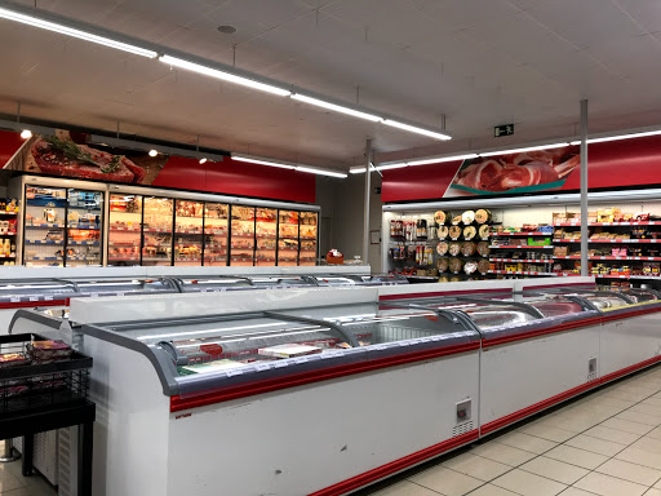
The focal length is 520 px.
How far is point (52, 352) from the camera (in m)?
2.570
